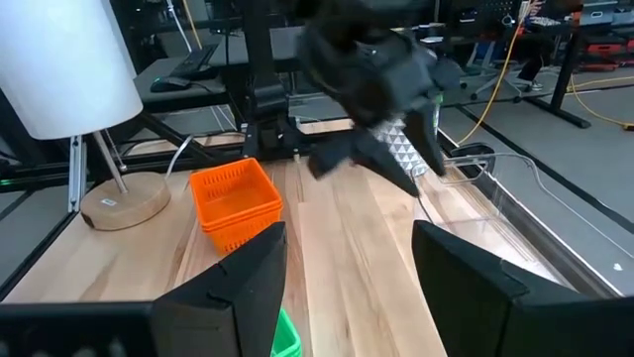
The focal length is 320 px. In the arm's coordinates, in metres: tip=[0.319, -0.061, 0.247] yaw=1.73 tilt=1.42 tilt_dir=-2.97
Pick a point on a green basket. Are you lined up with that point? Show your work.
Green basket: pixel (284, 342)
Spot straight below the gripper: below the image
Error right in the image ≈ -0.060 m
Error up in the image ≈ 0.100 m
Image right, in the arm's axes = (cos(yaw), sin(yaw)) = (cos(1.73), sin(1.73)) = (-0.159, 0.987)
Image up, in the arm's axes = (-sin(yaw), cos(yaw)) = (-0.987, -0.159)
Move = error right × image right + error up × image up = -0.060 × (-0.159, 0.987) + 0.100 × (-0.987, -0.159) = (-0.089, -0.075) m
New position = tip + move = (0.319, -0.061) + (-0.089, -0.075) = (0.230, -0.136) m
Distance to move = √((-0.089)² + (-0.075)²) = 0.116 m
Lined up (within 0.02 m)? 0.116 ≥ 0.02, so no
